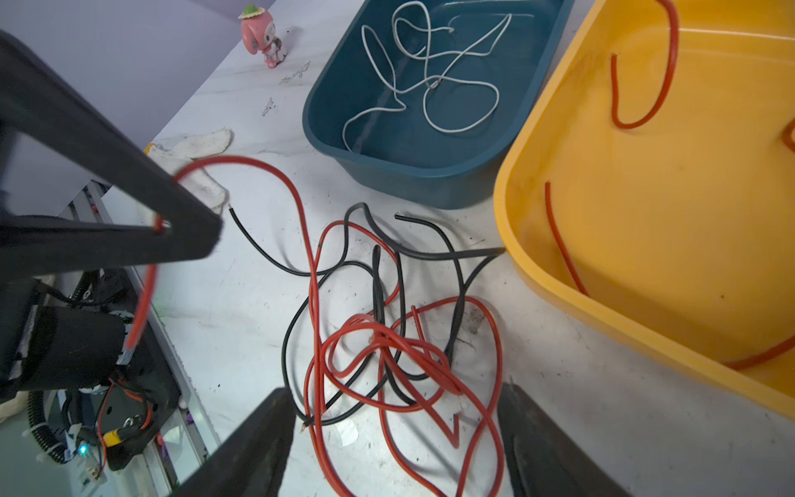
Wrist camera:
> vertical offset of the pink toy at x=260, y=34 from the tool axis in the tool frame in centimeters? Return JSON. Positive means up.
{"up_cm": 14.5}
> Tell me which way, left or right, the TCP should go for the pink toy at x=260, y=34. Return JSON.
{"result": "left"}
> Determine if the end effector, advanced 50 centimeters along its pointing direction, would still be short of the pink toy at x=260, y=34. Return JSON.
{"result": false}
